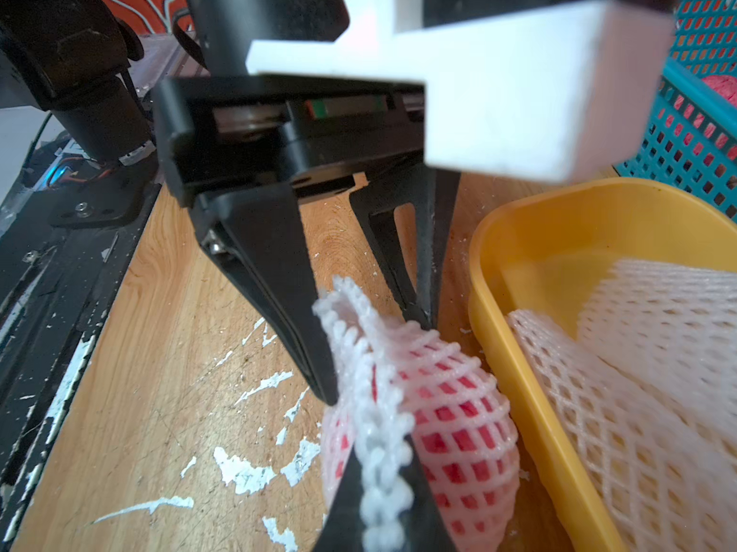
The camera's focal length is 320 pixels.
Input: If the gripper were to line up with the yellow tray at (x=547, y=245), would it shift left or right?
Output: right
Input: Should the jaws be shifted right to match up with the blue basket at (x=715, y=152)? True or false?
Output: true
Input: Which one, up or down in the camera frame, makes the tool point straight at the blue basket?
Output: up
Input: How much more forward travel do the fingers need to be level with the yellow tray?
Output: 158 mm
Input: Measured only along the gripper's pointing direction, how far away from the fingertips is the blue basket?
Output: 153 mm
